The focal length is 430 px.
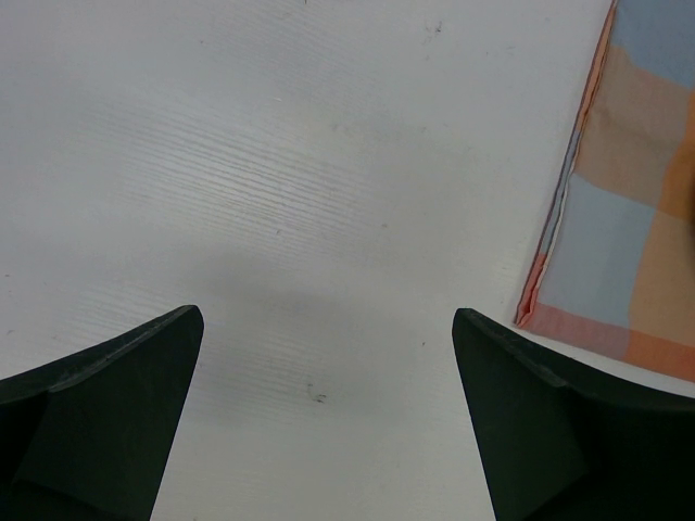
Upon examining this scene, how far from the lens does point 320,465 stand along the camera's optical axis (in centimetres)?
30.5

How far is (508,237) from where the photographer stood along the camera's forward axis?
0.33 metres

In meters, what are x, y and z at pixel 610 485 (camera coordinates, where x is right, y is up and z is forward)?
(0.042, -0.034, 0.065)

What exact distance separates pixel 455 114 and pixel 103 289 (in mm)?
267

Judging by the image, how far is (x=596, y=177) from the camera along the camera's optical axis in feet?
1.11

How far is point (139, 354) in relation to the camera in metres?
0.10

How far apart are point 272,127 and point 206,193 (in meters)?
0.06

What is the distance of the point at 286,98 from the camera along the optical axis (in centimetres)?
27.9

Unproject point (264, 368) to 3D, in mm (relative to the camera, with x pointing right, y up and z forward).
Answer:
(-53, -69, 290)

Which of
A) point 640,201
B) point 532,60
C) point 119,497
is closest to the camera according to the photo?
point 119,497

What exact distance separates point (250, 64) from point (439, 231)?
17.2 cm

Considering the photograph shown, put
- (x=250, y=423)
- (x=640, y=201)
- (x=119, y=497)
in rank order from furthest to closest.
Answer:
(x=640, y=201)
(x=250, y=423)
(x=119, y=497)

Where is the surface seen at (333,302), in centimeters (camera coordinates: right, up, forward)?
(-0.6, -2.4, 29.8)

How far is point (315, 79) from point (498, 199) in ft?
0.52

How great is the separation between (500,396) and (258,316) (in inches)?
8.05

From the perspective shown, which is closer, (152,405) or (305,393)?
(152,405)

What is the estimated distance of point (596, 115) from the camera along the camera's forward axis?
0.33 meters

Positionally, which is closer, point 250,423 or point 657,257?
point 250,423

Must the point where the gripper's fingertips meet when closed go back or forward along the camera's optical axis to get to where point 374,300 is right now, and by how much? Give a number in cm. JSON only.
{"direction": "forward", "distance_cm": 15.5}

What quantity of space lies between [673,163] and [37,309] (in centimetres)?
48.9

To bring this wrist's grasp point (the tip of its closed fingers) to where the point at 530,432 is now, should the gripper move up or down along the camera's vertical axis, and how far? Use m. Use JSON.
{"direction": "down", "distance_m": 0.018}

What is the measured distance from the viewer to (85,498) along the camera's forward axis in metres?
0.08

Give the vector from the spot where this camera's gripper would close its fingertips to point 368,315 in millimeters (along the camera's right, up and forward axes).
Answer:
(24, -17, 155)

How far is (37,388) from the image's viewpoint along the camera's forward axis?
7.6cm

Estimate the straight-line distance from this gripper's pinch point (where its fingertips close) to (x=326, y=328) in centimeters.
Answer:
15.1

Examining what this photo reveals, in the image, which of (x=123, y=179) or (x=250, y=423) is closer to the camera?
(x=123, y=179)

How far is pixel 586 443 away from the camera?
6.8 centimetres
